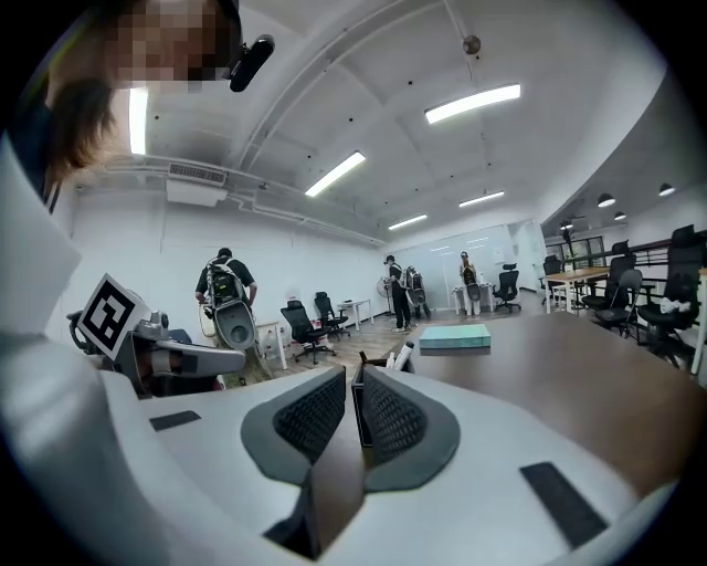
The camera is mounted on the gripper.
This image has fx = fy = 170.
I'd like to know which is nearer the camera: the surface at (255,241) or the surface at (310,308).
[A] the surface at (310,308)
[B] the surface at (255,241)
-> [B]
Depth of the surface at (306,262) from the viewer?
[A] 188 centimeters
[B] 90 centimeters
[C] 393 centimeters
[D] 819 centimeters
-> [C]
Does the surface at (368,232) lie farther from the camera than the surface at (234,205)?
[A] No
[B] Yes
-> [B]
